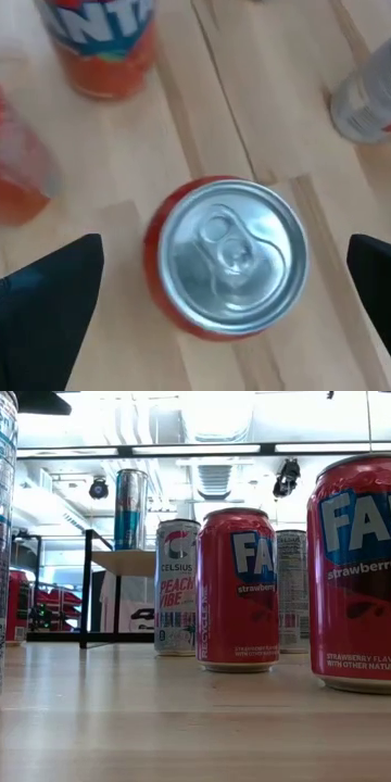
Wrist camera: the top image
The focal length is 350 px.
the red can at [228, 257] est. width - 0.060 m
